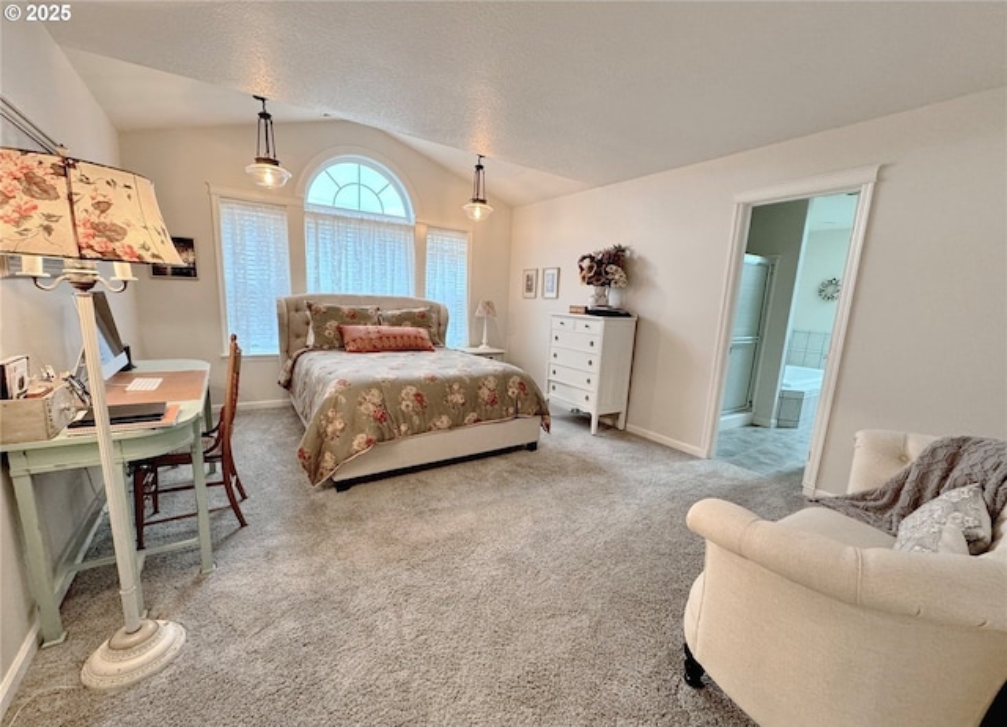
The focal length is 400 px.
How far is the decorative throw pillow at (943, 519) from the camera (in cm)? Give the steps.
Opposite edges: (897, 532), (993, 532)
True size ≈ 27.3 cm
Size in pixels = 993 − 897 = 96 px
Distance from the camera = focal length × true size / size in pixels = 400 × 27.3 / 96 = 113.8 cm
